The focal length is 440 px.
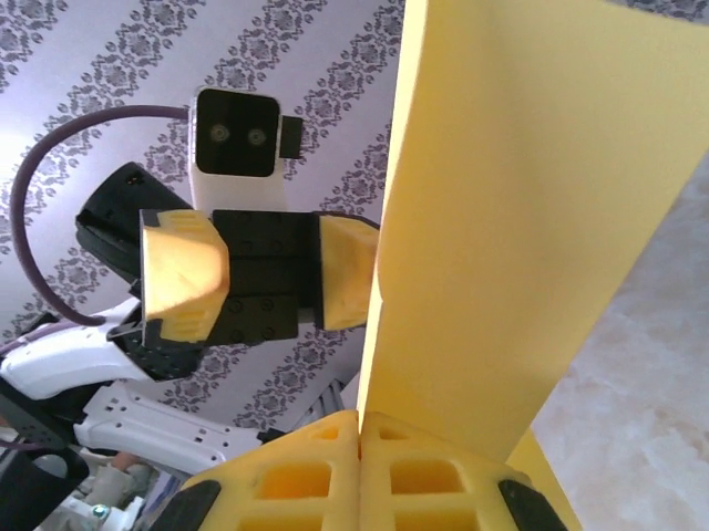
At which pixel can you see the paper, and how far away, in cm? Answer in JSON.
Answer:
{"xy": [521, 199], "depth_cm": 7.0}

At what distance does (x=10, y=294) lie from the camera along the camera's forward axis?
70.0 centimetres

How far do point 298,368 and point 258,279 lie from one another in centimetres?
62.3

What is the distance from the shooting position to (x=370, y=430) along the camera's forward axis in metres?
0.080

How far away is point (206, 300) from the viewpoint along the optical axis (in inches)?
5.86

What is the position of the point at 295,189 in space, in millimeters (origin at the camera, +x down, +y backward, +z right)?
(-138, -748, -102)

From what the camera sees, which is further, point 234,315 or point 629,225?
point 234,315

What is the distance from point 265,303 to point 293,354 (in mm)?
606

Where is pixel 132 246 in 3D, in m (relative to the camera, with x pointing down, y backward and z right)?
(-0.015, -0.272, -0.139)

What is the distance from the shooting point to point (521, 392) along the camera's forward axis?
0.088m

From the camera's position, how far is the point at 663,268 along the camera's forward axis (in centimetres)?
41.3

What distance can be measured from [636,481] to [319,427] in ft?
1.110

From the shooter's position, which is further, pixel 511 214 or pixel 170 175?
pixel 170 175

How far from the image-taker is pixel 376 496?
0.197 ft

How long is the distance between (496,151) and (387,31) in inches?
29.73

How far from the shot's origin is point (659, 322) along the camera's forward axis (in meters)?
0.380

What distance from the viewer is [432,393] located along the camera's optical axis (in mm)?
90

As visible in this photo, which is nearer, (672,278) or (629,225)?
(629,225)
